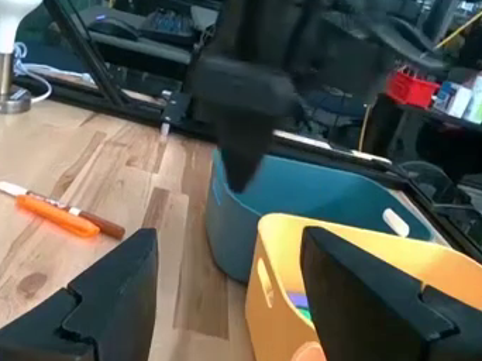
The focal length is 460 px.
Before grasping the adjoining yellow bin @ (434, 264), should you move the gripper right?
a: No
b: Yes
b
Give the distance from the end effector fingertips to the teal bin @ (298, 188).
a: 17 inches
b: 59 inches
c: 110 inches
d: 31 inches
a
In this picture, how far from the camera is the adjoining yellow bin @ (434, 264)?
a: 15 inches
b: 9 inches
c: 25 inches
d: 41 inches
a
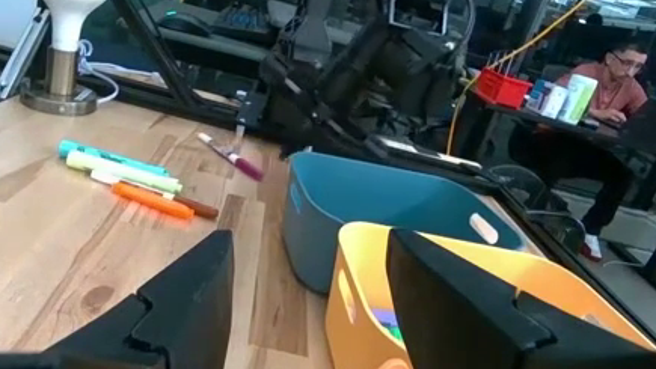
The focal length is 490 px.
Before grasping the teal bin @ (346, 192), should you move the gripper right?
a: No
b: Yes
b
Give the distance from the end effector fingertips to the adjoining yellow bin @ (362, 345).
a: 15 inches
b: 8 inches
b
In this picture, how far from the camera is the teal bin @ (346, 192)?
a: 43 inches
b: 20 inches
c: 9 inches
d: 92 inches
b
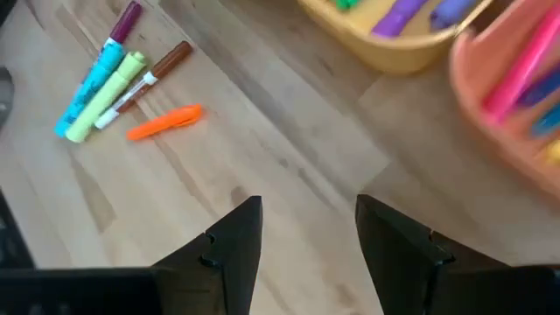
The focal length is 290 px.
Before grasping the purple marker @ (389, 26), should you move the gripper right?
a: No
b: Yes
b
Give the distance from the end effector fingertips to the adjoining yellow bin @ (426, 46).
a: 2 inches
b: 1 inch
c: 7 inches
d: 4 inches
d
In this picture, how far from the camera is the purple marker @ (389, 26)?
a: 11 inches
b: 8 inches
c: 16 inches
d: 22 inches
b
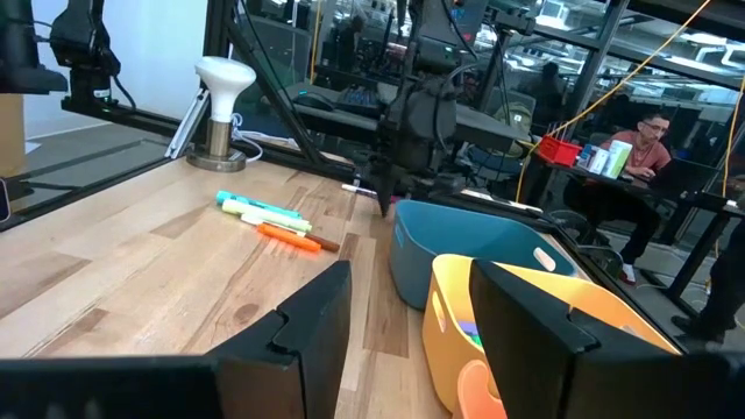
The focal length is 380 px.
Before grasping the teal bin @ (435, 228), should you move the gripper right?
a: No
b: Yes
b
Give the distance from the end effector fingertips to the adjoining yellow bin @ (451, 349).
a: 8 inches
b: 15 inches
a
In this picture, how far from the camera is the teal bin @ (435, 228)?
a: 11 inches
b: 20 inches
b
